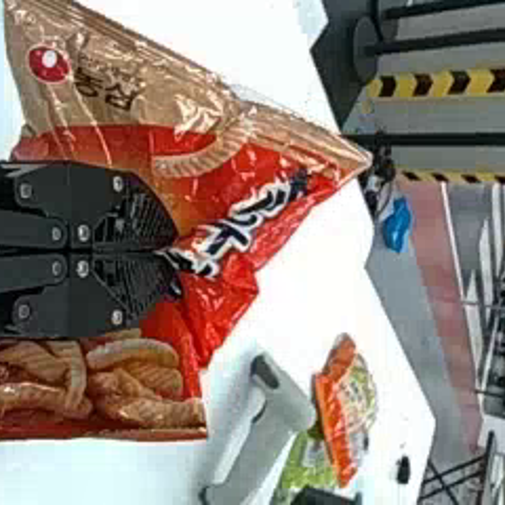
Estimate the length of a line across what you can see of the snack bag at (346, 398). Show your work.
Physical size ≈ 18.7 cm
Edges: (337, 345), (358, 465)
Size in pixels = sqrt((358 - 337)^2 + (465 - 345)^2) = 122 px
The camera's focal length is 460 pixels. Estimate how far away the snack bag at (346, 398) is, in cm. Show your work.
Depth = focal length * physical size / size in pixels = 460 * 18.7 / 122 = 70.5 cm
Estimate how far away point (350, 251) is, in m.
0.734
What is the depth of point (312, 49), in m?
1.964
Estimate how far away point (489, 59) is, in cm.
230.0
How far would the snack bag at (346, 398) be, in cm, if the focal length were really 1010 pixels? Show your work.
Depth = focal length * physical size / size in pixels = 1010 * 18.7 / 122 = 154.8 cm
